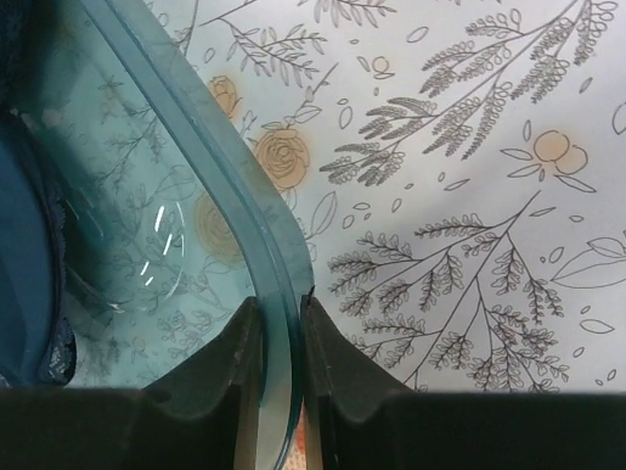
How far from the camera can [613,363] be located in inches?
6.75

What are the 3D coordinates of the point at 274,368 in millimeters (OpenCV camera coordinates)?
(-11, 37, 130)

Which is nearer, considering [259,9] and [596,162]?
[596,162]

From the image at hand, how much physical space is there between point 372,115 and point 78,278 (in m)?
0.195

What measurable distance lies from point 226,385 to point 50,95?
0.783 feet

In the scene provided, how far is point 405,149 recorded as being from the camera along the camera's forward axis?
18.6 centimetres

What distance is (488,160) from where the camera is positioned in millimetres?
176

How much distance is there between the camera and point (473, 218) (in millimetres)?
181

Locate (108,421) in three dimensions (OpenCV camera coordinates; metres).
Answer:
(-0.014, 0.013, 0.032)

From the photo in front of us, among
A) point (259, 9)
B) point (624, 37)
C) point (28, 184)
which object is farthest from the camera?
point (28, 184)

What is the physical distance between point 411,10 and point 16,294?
22.6cm

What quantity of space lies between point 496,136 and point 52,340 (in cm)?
22.2

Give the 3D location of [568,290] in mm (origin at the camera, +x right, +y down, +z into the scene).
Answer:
(91, 20, 173)

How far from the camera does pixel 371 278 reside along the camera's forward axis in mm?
201

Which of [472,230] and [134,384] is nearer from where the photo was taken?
[472,230]

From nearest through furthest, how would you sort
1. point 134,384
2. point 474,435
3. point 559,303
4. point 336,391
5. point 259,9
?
point 474,435 → point 336,391 → point 559,303 → point 259,9 → point 134,384

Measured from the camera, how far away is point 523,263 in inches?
6.98

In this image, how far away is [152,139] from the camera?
0.233 meters

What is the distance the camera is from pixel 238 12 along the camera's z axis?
0.203 m

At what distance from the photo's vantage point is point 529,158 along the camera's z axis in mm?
170

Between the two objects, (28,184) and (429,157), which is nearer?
(429,157)

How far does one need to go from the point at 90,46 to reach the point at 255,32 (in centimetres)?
9.6
